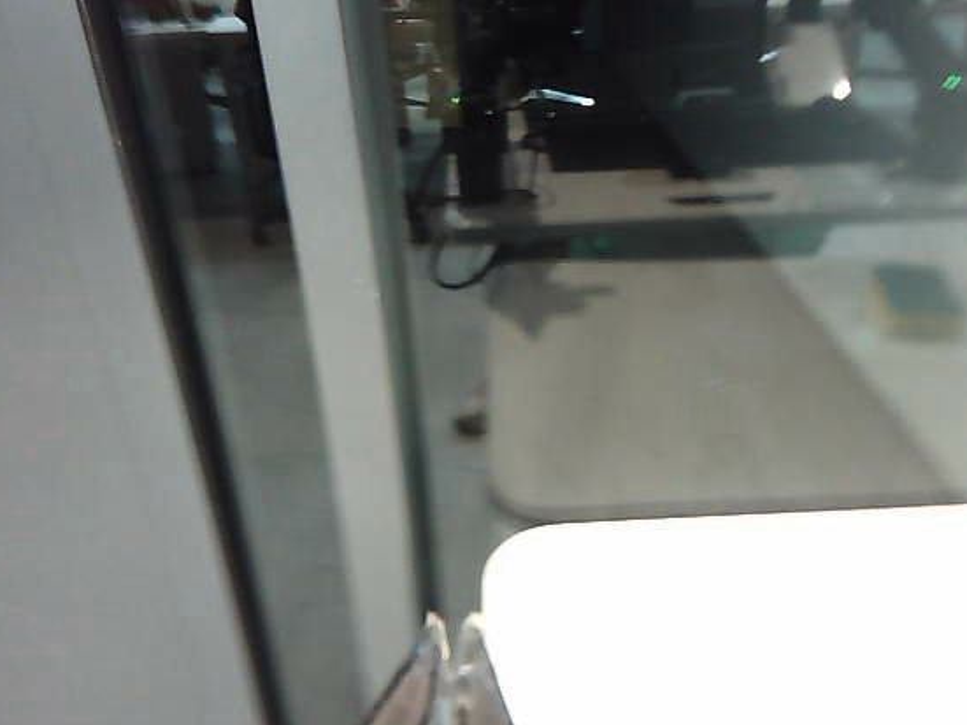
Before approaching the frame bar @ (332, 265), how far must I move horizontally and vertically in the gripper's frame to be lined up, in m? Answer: Left: 0.086 m, down: 0.072 m.
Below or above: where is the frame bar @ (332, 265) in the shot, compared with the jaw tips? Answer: Above.
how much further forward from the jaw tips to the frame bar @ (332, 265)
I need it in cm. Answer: 27.7 cm.
